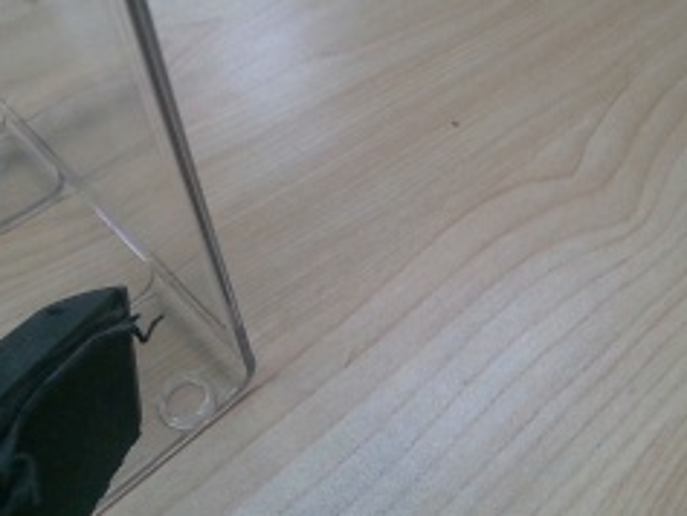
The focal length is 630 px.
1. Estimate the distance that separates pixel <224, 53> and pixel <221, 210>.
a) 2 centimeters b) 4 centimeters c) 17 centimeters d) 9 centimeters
d
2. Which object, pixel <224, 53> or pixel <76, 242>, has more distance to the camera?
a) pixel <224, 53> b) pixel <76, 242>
a
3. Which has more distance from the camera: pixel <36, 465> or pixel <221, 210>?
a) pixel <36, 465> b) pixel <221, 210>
b
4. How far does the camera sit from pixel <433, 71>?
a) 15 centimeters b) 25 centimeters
b
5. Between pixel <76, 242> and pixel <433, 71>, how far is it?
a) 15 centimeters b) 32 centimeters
a
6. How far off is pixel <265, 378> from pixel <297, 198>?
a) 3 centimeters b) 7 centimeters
b
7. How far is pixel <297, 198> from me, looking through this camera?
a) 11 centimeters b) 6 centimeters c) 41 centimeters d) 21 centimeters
d
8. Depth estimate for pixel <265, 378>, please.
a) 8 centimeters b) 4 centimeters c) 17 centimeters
c
